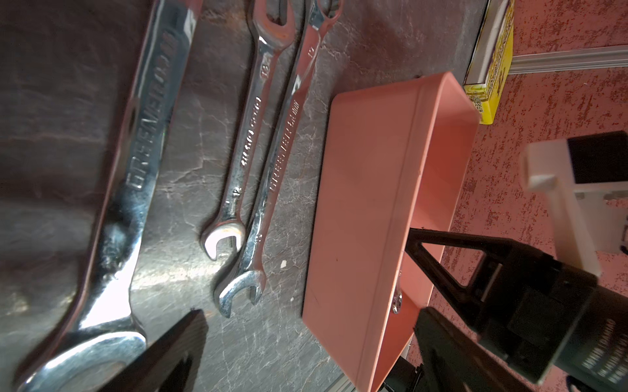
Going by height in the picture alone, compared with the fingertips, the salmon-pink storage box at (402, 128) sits higher.
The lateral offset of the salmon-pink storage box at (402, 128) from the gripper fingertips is 56 millimeters to the right.
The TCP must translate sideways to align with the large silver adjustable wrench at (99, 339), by 101 millimeters to the left.
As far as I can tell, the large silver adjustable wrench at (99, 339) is 104 millimeters from the camera.
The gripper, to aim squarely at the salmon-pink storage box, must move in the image up.
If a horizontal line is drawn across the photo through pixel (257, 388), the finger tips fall above it.
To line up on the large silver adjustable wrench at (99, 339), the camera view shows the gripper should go down.
